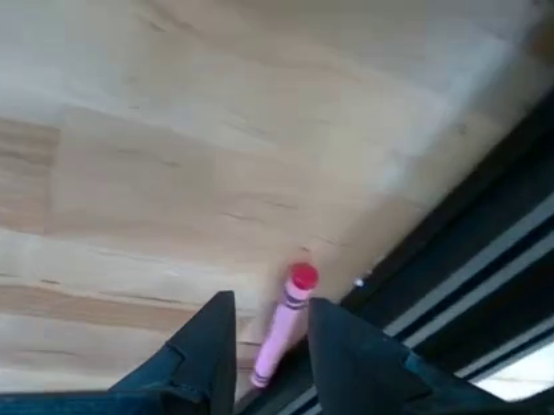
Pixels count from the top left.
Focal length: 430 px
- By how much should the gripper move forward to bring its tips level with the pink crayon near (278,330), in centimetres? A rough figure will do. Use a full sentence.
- The forward offset of the pink crayon near (278,330) from the gripper's fingertips along the gripper's pointing direction is 4 cm.
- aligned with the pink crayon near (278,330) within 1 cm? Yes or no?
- No
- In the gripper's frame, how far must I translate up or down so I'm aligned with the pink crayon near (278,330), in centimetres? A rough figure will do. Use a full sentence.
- The gripper's vertical error to the pink crayon near (278,330), expressed in its own frame, is 3 cm down.
